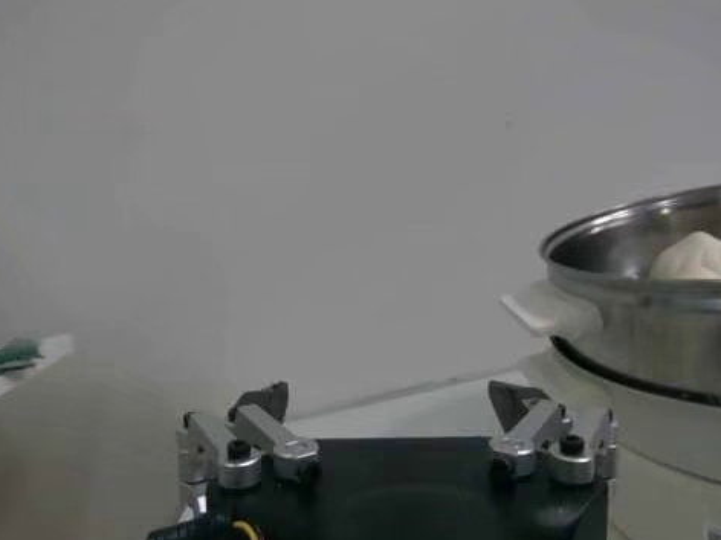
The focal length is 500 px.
**Question:** Checking: how far is the surface at column 22, row 31 from my camera right now?
A. 585 mm B. 839 mm C. 284 mm D. 408 mm
**Answer:** A.

**Question:** Checking: how far is the surface at column 419, row 405 from my camera right now?
A. 268 mm B. 656 mm C. 420 mm D. 1027 mm
**Answer:** B.

**Question:** Checking: how far is the surface at column 653, row 490 from my camera right now?
A. 318 mm B. 508 mm
**Answer:** A.

**Question:** Checking: how far is the surface at column 142, row 253 from my camera right now?
A. 650 mm B. 1027 mm
**Answer:** A.

**Question:** Checking: how far is the surface at column 84, row 382 from my camera right now?
A. 145 mm B. 688 mm C. 315 mm D. 1500 mm
**Answer:** B.

